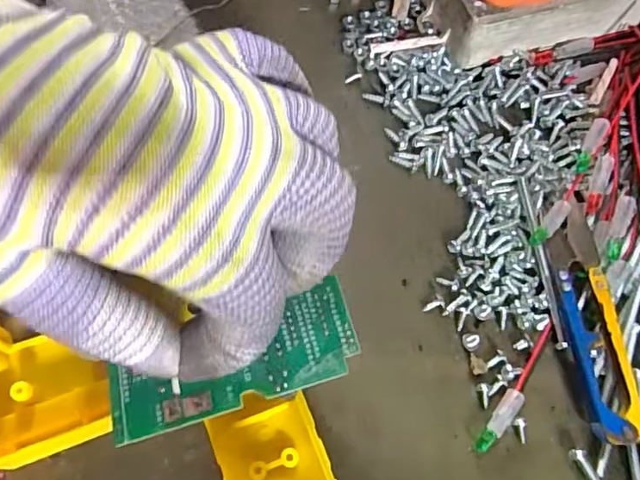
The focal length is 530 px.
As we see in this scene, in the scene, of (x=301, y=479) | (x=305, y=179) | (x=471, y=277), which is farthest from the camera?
(x=471, y=277)

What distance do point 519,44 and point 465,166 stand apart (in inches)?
2.71

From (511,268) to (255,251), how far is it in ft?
0.443

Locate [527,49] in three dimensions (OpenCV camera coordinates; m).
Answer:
(0.101, -0.093, 0.262)

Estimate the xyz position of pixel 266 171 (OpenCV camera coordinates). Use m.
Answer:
(-0.014, -0.017, 0.133)

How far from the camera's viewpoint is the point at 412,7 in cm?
27.4

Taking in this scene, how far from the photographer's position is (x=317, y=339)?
16.7 centimetres

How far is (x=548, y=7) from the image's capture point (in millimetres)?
241

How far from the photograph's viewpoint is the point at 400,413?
198mm

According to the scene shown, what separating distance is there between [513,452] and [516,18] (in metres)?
0.184

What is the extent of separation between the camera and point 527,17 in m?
0.241

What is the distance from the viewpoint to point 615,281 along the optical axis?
0.222 m

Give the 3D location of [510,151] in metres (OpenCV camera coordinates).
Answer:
(0.087, -0.041, 0.244)

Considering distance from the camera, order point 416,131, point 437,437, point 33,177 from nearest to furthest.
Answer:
point 33,177
point 437,437
point 416,131

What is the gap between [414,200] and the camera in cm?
23.6

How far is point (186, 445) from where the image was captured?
0.190m

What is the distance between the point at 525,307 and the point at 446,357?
4.0 cm

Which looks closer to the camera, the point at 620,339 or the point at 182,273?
the point at 182,273

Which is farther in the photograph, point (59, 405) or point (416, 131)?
point (416, 131)

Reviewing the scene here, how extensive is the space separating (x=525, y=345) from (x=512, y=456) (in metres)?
0.043

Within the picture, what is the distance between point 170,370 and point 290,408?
0.165ft

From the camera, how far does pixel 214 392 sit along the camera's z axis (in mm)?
165

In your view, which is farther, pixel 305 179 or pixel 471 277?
pixel 471 277
